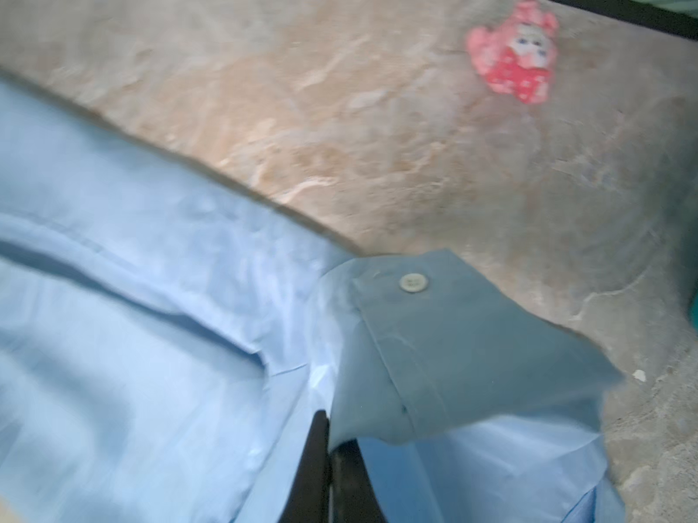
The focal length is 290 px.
Question: what's the side-to-side gap from the fingers to the small pink toy at pixel [515, 68]
(Unit: inches) A rough figure will do. Tell me briefly.
Answer: About 5 inches to the right, I think.

Question: Tell me whether the jaws would still fall short of the small pink toy at pixel [515, 68] once pushed 20 inches along their axis. (yes/no)
Answer: No

Question: Work out whether, in its camera frame, the gripper shifts up or down to point straight at the small pink toy at pixel [515, 68]. Tell me briefly.
Answer: Up, in the camera frame.

